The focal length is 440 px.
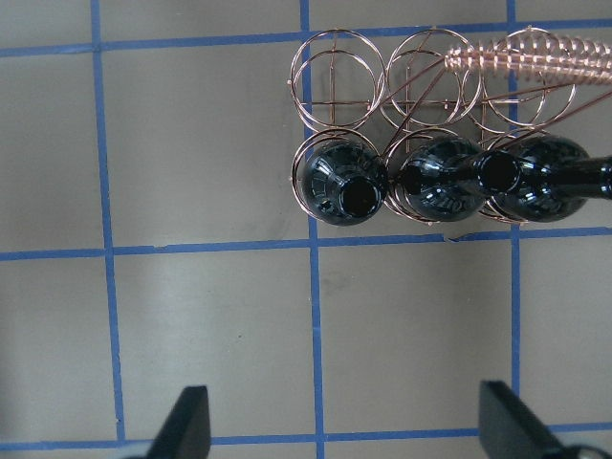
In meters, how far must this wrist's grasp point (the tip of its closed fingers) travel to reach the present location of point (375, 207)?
0.133

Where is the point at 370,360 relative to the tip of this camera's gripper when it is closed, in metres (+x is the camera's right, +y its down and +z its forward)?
(0.063, 0.099, 0.375)

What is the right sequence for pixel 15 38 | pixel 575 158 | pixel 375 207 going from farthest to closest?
pixel 15 38 > pixel 575 158 > pixel 375 207

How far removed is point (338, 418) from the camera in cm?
54.1

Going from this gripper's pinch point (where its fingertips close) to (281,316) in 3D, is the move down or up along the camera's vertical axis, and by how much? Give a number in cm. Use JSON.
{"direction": "down", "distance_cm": 4.7}

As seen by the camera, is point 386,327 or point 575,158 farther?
point 386,327

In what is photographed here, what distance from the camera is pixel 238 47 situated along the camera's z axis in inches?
20.15

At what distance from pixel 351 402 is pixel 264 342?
128 millimetres

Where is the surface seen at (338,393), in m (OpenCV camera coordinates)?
(0.037, 0.199, 0.539)

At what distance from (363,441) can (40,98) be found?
1.847 feet

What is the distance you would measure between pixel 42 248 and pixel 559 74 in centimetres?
55.3

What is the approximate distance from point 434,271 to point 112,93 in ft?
1.416

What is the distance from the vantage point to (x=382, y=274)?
528 millimetres

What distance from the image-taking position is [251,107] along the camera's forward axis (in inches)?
20.33

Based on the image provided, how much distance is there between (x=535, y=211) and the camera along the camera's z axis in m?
0.359

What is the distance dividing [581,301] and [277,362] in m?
0.370

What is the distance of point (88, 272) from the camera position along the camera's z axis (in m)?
0.533

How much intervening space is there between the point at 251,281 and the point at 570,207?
338 millimetres

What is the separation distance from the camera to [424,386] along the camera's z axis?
537 millimetres

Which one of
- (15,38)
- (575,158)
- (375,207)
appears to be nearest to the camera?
(375,207)

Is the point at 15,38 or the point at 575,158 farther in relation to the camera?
the point at 15,38

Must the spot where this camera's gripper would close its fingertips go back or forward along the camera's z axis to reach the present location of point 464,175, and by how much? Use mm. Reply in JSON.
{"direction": "forward", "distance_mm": 137}

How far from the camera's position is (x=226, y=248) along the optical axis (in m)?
0.529

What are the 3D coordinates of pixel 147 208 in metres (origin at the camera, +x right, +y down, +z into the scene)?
(-0.190, -0.024, 0.527)

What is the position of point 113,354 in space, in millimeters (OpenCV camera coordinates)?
(-237, 152, 540)

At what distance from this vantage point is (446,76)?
51.0cm

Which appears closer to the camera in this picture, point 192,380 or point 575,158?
point 575,158
